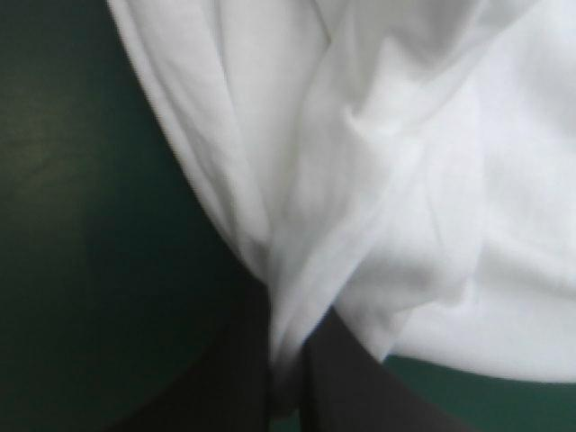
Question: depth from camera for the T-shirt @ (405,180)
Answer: 4.3 inches.

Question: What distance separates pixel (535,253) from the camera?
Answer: It's roughly 4.8 inches from the lens.

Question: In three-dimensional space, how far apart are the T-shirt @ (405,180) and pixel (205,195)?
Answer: They're about 1.9 inches apart.

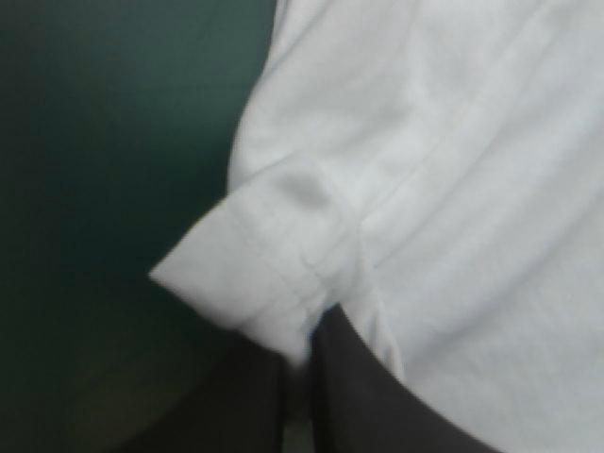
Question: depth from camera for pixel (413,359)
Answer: 5.1 inches.

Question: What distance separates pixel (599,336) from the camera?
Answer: It's roughly 5.6 inches from the lens.

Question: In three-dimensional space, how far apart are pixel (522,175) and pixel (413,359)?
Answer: They're about 2.4 inches apart.

